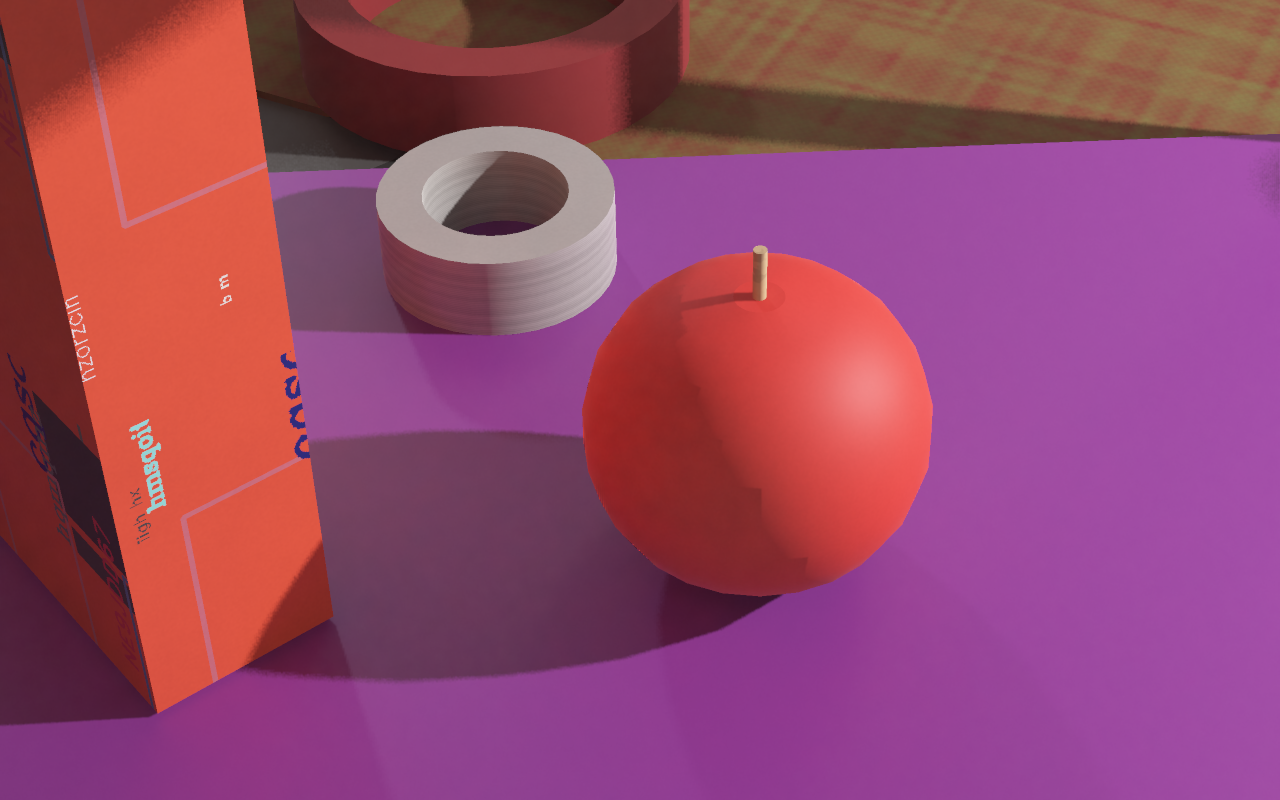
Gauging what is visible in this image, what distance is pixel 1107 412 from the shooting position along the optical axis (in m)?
0.469

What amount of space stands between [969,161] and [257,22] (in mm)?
201

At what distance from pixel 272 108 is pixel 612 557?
202 millimetres

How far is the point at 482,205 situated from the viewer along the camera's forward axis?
0.520 meters

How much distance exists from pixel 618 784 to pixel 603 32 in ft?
0.749

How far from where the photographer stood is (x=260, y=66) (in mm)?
598

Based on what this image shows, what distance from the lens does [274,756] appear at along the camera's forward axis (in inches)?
15.83

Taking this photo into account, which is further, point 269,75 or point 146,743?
point 269,75

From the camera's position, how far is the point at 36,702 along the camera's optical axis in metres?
0.413

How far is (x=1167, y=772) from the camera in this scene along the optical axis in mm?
396

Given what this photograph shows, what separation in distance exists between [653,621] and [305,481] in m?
0.070

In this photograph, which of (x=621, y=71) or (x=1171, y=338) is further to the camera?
(x=621, y=71)

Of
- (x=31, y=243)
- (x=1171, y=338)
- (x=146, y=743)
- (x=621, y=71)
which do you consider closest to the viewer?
(x=31, y=243)

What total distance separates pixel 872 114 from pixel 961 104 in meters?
0.023

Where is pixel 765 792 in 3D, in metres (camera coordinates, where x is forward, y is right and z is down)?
(0.394, 0.022, 0.067)

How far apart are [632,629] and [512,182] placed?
0.133 m

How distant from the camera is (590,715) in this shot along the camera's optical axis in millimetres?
408

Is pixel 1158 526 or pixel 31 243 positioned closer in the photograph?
pixel 31 243

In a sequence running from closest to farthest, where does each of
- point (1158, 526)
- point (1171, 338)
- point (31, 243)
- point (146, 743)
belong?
point (31, 243), point (146, 743), point (1158, 526), point (1171, 338)

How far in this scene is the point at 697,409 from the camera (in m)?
0.393

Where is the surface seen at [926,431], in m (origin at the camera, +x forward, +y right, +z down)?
(0.411, 0.051, 0.006)

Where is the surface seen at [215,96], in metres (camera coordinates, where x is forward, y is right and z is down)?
(0.348, -0.064, -0.046)

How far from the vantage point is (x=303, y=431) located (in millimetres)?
397
